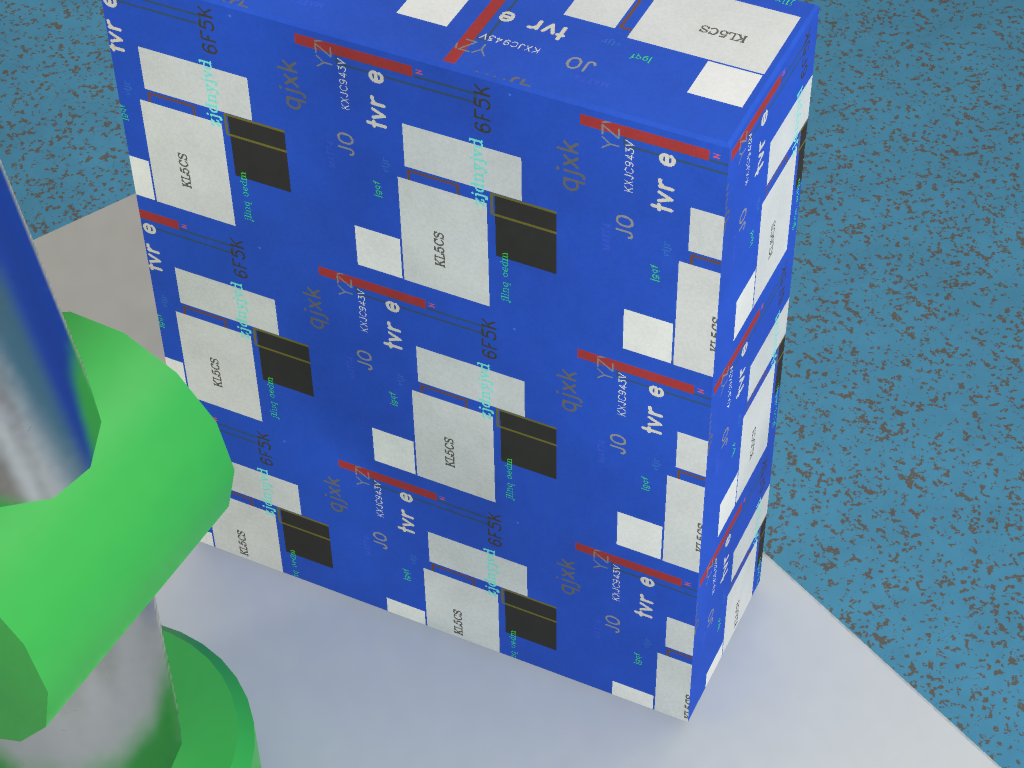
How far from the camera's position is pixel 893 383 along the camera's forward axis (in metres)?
1.591

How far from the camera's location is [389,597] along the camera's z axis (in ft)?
2.047

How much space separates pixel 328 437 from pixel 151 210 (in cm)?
7.9

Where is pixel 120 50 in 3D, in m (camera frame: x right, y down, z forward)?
(-0.093, -0.080, 0.520)

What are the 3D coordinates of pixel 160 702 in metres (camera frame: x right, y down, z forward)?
(-0.086, 0.078, 0.533)

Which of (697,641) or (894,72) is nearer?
(697,641)

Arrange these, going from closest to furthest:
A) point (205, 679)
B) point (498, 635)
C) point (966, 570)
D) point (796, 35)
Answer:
1. point (796, 35)
2. point (205, 679)
3. point (498, 635)
4. point (966, 570)

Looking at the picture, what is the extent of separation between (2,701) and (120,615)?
1.23 inches

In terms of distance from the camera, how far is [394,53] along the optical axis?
0.481m

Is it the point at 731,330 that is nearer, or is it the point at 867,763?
the point at 731,330

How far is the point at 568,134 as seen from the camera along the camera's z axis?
474 mm

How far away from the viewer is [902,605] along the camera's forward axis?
1.445 m

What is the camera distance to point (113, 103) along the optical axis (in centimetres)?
183.8

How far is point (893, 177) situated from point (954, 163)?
54 millimetres

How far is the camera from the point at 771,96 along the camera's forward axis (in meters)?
0.476

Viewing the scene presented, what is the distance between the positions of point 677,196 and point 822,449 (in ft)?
3.587

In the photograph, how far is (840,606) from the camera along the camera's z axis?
144.6cm

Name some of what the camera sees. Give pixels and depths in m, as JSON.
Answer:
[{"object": "box", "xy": [485, 302], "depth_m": 0.522}]
